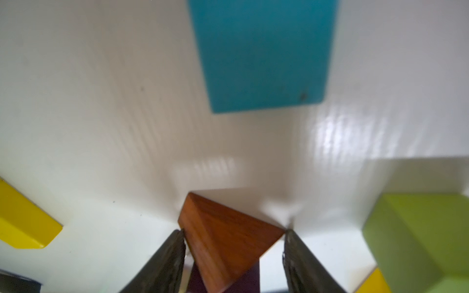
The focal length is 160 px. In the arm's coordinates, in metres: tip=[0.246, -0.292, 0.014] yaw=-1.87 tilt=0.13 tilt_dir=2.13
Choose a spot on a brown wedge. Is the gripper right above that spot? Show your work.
Brown wedge: at (223, 243)
Spot straight below the gripper: (234, 238)
Error right in the picture ~ -0.004 m
Error up in the picture ~ 0.017 m, ignoring height (the point only appears below the landing spot because of the viewpoint)
Picture right, in the arm's axes = (cos(yaw), sin(yaw)) = (cos(-1.87), sin(-1.87)) = (-0.295, -0.956)
Picture up, in the arm's axes = (-sin(yaw), cos(yaw)) = (0.956, -0.295)
Move = error right * picture right + error up * picture up = -0.004 * (-0.295, -0.956) + 0.017 * (0.956, -0.295) = (0.017, -0.001) m
New position = tip + move = (0.246, -0.292) + (0.017, -0.001) = (0.263, -0.293) m
Distance to move = sqrt(0.017**2 + (-0.001)**2) = 0.017 m
Lined up (within 0.02 m)? 0.017 < 0.02, so yes
